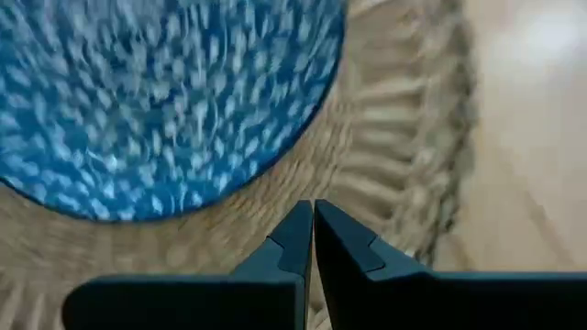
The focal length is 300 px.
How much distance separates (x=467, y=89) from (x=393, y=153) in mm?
53

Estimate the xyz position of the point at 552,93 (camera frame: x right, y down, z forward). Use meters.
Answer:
(0.136, -0.038, 0.155)

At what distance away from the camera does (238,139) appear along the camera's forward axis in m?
0.163

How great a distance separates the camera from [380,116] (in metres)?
0.162

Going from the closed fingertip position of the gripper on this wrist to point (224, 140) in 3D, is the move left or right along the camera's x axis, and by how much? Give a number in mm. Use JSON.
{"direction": "left", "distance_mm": 48}

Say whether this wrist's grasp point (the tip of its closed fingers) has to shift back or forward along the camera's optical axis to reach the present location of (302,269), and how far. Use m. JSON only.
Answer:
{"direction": "back", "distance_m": 0.048}

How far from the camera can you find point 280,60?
0.166m

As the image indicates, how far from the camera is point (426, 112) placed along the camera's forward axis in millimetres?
158

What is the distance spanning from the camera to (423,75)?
0.161 m

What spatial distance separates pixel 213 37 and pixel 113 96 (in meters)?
0.065

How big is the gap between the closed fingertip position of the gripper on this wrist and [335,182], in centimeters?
5.4

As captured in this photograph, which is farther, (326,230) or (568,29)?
(568,29)

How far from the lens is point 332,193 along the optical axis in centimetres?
16.0

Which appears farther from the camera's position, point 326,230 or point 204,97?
point 204,97

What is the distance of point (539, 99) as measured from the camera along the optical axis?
0.155 meters

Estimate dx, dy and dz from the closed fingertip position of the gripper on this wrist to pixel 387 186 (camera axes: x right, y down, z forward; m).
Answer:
(0.039, -0.007, 0.048)

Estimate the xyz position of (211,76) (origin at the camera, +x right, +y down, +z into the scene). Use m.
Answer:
(-0.045, -0.049, 0.165)

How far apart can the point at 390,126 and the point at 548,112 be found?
0.081 meters

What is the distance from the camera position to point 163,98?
165mm

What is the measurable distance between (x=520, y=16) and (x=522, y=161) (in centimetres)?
8.2

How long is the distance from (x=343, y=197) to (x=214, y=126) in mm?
80

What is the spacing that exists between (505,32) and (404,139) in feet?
0.273

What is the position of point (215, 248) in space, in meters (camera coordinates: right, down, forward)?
(-0.041, 0.044, 0.159)

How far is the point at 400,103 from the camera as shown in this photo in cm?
16.0

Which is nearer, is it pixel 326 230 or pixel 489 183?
pixel 326 230
